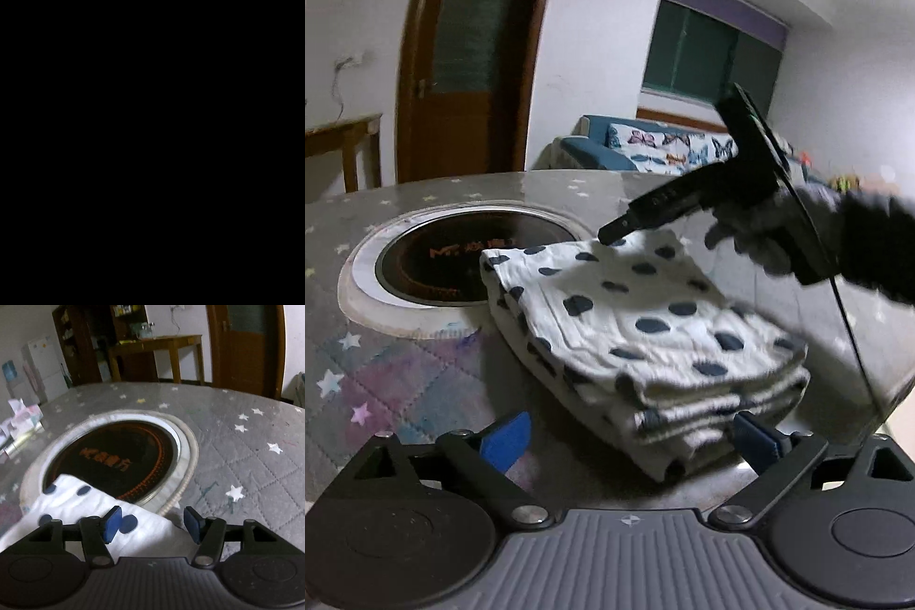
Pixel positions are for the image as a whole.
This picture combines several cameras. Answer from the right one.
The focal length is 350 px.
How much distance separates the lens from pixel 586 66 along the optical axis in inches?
75.85

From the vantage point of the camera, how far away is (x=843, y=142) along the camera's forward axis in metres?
2.566

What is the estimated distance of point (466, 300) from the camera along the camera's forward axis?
0.284 m

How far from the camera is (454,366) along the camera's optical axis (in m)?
0.216

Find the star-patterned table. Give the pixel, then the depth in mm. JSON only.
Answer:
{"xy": [372, 376], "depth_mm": 194}

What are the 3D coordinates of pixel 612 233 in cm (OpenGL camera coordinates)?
(0.2, 6.5, -31.4)

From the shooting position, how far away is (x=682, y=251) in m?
0.330

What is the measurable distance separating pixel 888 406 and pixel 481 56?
8.656ft

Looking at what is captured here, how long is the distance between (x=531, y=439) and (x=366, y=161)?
234.4 cm

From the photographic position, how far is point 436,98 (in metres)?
1.841

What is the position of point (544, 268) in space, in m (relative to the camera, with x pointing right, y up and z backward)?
(-0.052, 0.030, -0.275)

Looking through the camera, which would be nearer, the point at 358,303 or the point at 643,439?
the point at 643,439

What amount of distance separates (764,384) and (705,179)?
0.166 meters

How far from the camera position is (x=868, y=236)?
23.3cm

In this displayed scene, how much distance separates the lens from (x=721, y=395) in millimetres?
168

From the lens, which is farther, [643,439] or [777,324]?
[777,324]

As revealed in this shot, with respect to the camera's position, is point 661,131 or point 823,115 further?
point 823,115

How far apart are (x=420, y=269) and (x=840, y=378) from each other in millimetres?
417

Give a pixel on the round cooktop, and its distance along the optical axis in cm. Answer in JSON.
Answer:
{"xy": [442, 268], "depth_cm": 32.4}
